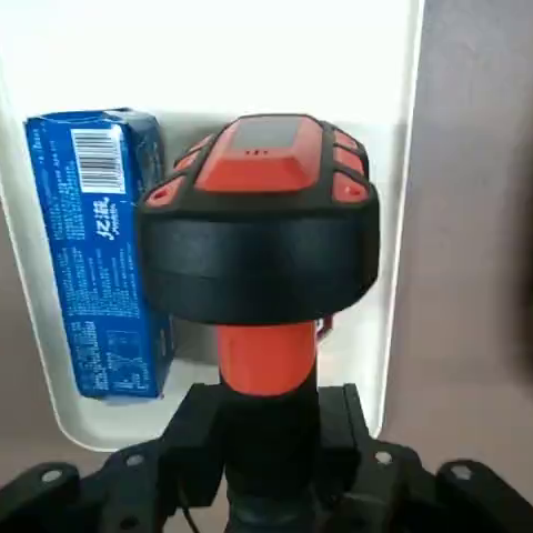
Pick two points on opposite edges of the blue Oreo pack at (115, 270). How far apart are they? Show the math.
Physical size ~ 17.3 cm
Edge pixels: (89, 112), (136, 395)
Size in the image = sqrt((136 - 89)**2 + (395 - 112)**2) = 287 px
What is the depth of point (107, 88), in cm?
26.3
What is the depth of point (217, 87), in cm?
26.2
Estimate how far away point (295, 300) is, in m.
0.09
